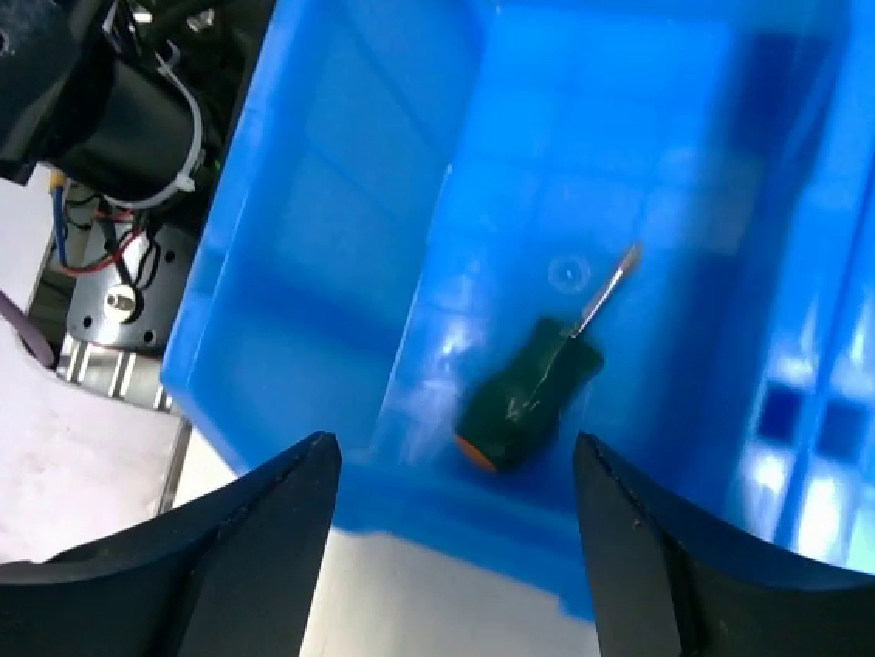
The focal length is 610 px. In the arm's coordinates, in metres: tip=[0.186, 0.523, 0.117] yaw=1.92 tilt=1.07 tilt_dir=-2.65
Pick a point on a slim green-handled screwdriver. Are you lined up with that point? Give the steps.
Slim green-handled screwdriver: at (508, 419)
Spot straight below the gripper: (520, 460)
Offset right in the image ≈ -0.003 m
Offset up in the image ≈ 0.015 m
Image right, in the arm's axes = (cos(yaw), sin(yaw)) = (cos(1.92), sin(1.92)) = (-0.342, 0.940)
Image up, in the arm's axes = (-sin(yaw), cos(yaw)) = (-0.940, -0.342)
Move = offset right × image right + offset up × image up = -0.003 × (-0.342, 0.940) + 0.015 × (-0.940, -0.342) = (-0.013, -0.008) m
Goal = tip + move = (0.186, 0.523) + (-0.013, -0.008) = (0.173, 0.515) m
Distance to move = √((-0.013)² + (-0.008)²) = 0.015 m
Lined up (within 0.02 m)? 0.015 < 0.02, so yes
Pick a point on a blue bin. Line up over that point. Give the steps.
Blue bin: at (446, 166)
Spot straight below the gripper: (520, 460)
Offset right in the image ≈ -0.032 m
Offset up in the image ≈ 0.126 m
Image right, in the arm's axes = (cos(yaw), sin(yaw)) = (cos(1.92), sin(1.92)) = (-0.342, 0.940)
Image up, in the arm's axes = (-sin(yaw), cos(yaw)) = (-0.940, -0.342)
Move = offset right × image right + offset up × image up = -0.032 × (-0.342, 0.940) + 0.126 × (-0.940, -0.342) = (-0.107, -0.073) m
Goal = tip + move = (0.186, 0.523) + (-0.107, -0.073) = (0.079, 0.450) m
Distance to move = √((-0.107)² + (-0.073)²) = 0.130 m
Lined up already (within 0.02 m)? 0.130 ≥ 0.02, so no
